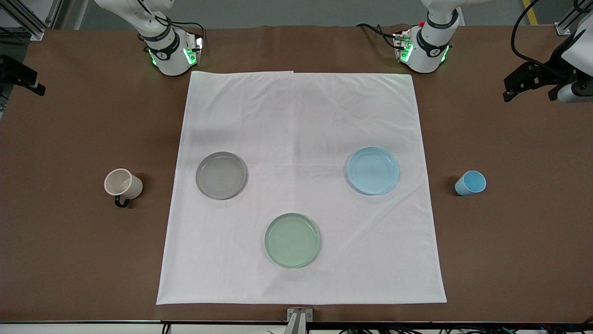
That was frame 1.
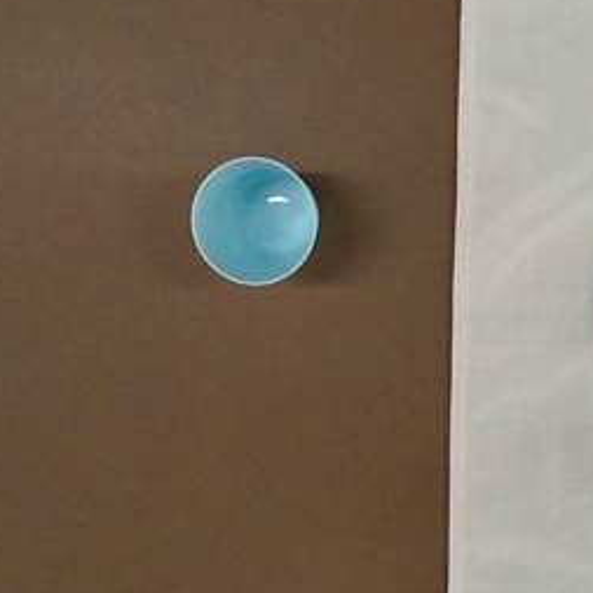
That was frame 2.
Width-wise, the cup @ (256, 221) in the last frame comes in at 9 cm.
